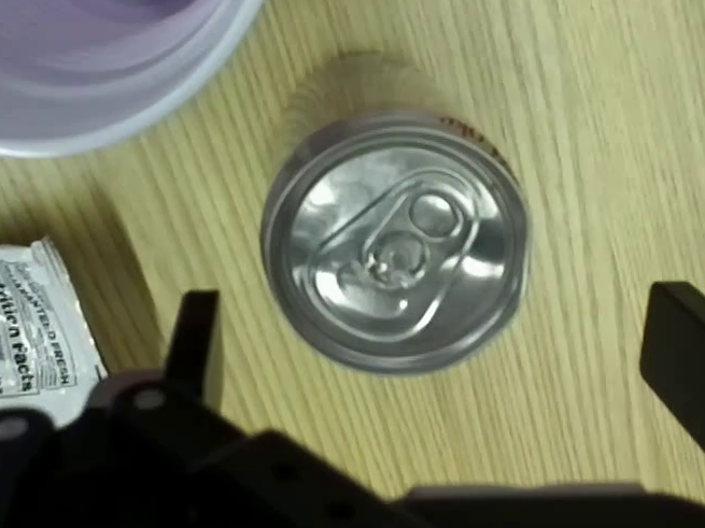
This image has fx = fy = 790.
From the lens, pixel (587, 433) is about 30.2 centimetres away.
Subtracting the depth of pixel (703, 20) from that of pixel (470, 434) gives 5.0 centimetres.
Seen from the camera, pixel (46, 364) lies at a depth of 25.2 centimetres.
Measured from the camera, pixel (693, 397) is 14.6 centimetres away.
